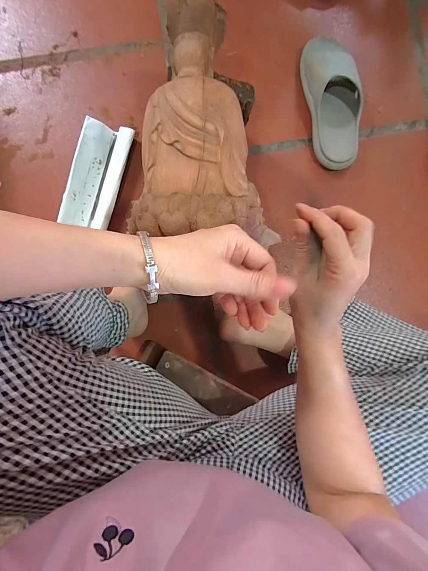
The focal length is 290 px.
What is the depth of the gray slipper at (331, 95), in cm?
57.3
